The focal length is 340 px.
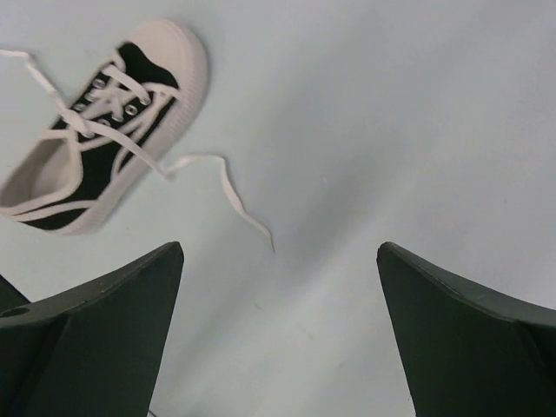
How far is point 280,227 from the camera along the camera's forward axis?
13.94 inches

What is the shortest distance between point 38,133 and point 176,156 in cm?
16.2

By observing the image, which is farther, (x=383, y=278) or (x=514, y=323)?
(x=383, y=278)

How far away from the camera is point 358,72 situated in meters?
0.349

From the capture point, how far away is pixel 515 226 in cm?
33.8

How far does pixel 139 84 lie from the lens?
0.312m

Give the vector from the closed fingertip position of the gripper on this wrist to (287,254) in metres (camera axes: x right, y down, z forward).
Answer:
(0.007, 0.029, 0.204)

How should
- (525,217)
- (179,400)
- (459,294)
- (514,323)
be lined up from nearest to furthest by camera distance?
(514,323) → (459,294) → (525,217) → (179,400)

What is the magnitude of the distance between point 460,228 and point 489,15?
0.720 feet

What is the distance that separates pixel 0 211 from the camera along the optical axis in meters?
0.282

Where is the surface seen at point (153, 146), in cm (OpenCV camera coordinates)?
(-12.7, -6.3, 33.4)

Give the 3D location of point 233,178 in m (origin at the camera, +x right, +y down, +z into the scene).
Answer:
(-0.051, -0.034, 0.358)

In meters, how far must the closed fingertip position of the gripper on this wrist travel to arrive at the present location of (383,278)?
0.046

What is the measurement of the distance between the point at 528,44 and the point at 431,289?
1.213ft

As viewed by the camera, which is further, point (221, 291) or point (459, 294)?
point (221, 291)

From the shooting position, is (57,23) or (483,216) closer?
(483,216)

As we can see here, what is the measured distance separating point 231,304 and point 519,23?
41.1 centimetres

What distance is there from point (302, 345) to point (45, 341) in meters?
0.316

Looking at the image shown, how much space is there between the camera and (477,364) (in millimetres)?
75

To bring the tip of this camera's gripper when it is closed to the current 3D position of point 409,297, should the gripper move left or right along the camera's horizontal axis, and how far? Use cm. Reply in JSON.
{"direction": "right", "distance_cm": 4.4}

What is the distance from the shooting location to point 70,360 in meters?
0.073

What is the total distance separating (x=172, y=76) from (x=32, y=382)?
1.030ft

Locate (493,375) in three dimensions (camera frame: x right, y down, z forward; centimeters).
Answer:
(4.4, 3.4, 6.9)

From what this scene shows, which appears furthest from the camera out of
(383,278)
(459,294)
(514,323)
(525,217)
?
(525,217)

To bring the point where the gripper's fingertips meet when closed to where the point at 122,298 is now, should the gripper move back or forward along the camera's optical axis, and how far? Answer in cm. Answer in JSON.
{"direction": "back", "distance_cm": 5.4}

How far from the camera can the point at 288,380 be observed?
35.2 centimetres

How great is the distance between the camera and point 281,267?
0.354 metres
